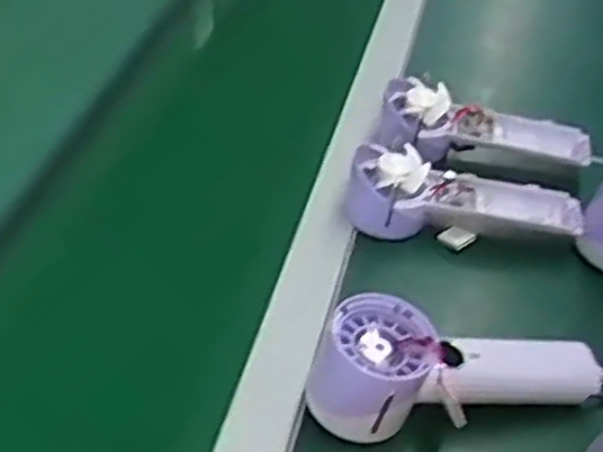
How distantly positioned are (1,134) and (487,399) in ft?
1.657

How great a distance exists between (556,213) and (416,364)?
21.0cm

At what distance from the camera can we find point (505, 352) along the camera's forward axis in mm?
516

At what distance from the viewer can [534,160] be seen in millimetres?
697

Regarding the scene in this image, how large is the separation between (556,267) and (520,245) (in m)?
0.031

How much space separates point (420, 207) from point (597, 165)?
191mm

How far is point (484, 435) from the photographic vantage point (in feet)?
1.685

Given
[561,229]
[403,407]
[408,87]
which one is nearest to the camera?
[403,407]

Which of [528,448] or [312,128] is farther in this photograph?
[312,128]

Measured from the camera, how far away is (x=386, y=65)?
2.741 ft

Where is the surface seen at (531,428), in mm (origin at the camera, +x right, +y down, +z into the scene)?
(141, 125, 517)

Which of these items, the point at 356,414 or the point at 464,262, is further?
the point at 464,262

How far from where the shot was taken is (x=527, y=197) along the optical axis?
2.076 feet

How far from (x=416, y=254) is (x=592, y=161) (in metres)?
0.184

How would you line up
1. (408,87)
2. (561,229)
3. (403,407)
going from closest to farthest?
(403,407) < (561,229) < (408,87)

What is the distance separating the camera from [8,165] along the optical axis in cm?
75.0

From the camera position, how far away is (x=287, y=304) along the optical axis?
0.612m

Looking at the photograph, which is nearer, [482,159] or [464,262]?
[464,262]

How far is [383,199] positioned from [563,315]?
165mm

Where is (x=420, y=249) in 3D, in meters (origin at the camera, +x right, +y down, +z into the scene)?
(0.088, 0.017, 0.631)

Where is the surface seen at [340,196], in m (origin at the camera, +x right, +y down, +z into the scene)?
(0.028, -0.022, 0.616)

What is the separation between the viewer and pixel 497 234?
627mm

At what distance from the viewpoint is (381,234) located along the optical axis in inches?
24.65
